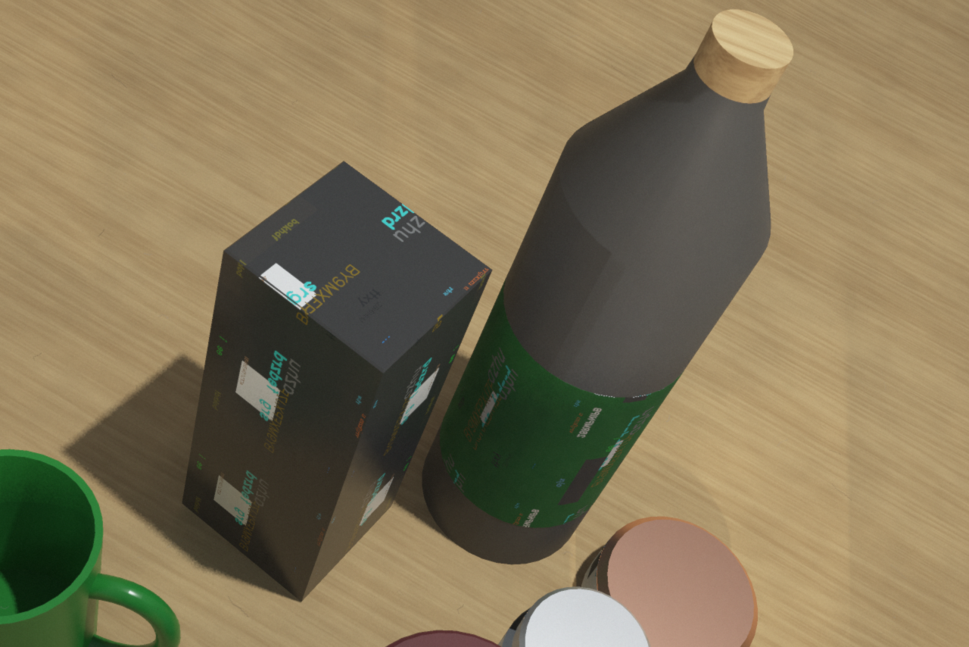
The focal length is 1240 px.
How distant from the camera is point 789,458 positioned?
2.383ft

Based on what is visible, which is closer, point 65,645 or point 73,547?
point 65,645

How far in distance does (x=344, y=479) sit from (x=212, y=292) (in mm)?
222

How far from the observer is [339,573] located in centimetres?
60.5

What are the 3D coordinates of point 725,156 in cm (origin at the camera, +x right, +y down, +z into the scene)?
(8.5, -5.9, 43.9)

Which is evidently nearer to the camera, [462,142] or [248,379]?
[248,379]

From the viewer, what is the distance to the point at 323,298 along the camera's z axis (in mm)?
457

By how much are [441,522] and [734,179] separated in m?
0.27

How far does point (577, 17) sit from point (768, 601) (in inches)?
18.52

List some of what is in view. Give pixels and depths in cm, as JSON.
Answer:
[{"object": "box", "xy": [323, 372], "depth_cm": 46.7}]

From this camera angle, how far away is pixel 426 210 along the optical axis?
76.8cm

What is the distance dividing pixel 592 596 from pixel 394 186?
346 millimetres

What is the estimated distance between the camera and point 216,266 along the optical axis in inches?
27.51

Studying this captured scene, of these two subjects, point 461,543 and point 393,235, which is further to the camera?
point 461,543

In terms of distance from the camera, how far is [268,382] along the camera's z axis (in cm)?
49.4

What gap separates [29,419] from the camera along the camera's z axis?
0.61 metres

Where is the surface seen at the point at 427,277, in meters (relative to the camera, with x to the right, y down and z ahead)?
(-0.022, -0.018, 0.477)

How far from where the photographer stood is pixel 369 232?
1.583ft
